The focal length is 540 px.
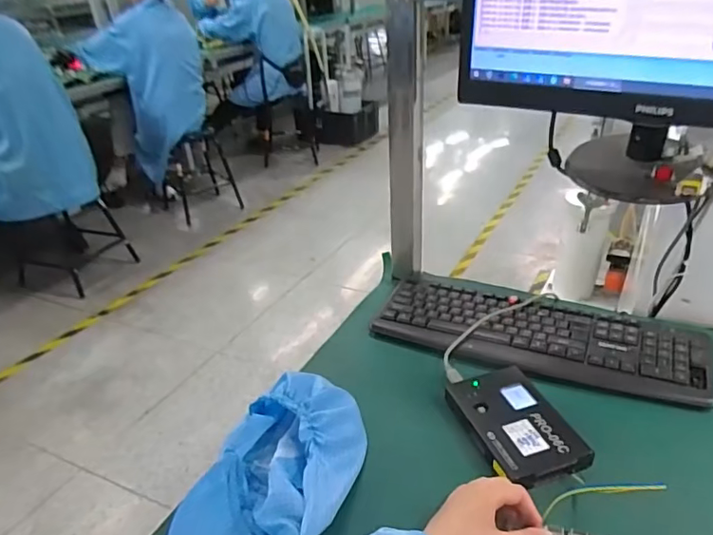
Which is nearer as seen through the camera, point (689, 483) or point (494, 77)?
point (689, 483)

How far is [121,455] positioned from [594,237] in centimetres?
168.3

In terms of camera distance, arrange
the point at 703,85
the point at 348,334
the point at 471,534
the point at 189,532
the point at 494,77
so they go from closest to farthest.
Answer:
the point at 471,534
the point at 189,532
the point at 703,85
the point at 494,77
the point at 348,334

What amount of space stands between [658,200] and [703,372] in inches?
8.88

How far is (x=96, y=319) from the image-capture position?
210.6 centimetres

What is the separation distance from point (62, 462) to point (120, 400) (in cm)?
23.6

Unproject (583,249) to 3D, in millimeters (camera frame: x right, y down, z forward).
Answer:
(820, -56, 1921)

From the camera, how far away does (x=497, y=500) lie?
45.5 cm

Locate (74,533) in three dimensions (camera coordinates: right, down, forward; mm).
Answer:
(-705, 672, 1326)

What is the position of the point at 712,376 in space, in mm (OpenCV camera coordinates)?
(437, 135, 624)

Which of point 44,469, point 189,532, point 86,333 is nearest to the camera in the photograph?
point 189,532

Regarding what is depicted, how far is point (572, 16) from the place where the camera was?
22.60 inches

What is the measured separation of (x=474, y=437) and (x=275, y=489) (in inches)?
8.90

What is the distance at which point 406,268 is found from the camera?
33.93 inches

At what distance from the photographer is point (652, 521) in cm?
48.9

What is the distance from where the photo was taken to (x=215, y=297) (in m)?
1.982

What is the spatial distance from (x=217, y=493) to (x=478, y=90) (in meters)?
0.524

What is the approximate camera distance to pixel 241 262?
2.368 m

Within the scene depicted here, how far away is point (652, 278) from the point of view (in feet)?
2.417

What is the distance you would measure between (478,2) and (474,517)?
0.521 meters

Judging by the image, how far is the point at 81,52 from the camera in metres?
2.360

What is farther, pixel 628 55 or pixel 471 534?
pixel 628 55

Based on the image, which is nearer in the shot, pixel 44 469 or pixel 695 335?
pixel 695 335
